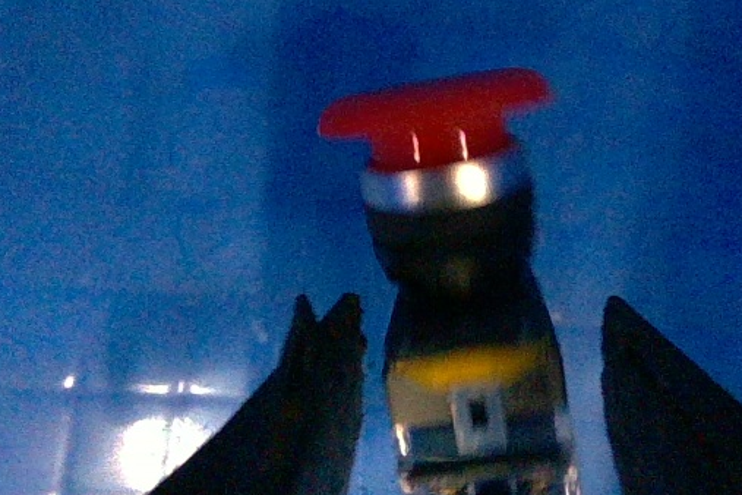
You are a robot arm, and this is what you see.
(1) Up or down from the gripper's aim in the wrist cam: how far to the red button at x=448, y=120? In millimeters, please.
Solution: 31 up
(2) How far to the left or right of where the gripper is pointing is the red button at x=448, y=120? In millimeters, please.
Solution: 6 left
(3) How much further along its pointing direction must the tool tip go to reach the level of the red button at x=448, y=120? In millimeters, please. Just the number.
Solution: 11
